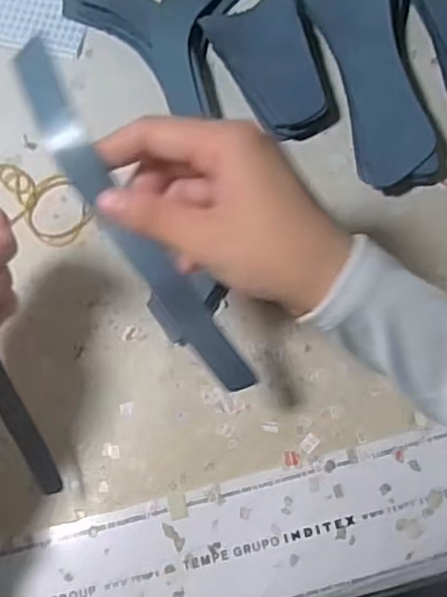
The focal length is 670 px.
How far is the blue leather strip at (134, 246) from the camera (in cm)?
30.9
